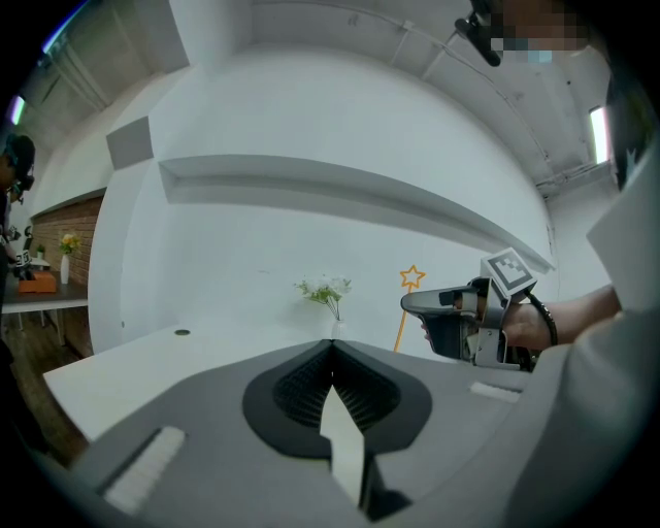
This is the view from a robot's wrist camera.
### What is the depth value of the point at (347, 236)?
68.9 cm or so.

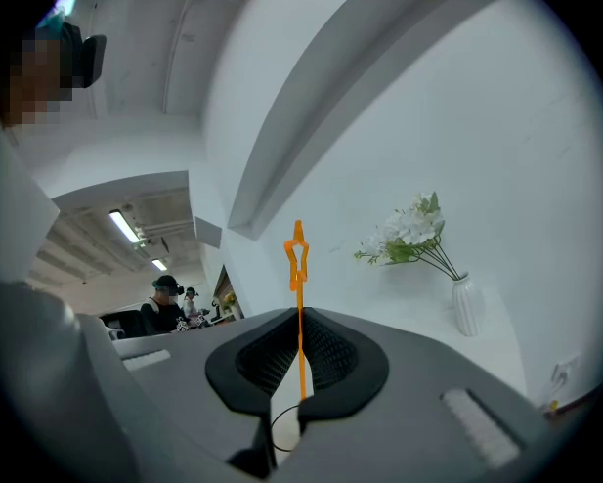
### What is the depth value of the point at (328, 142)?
40.8 cm or so.

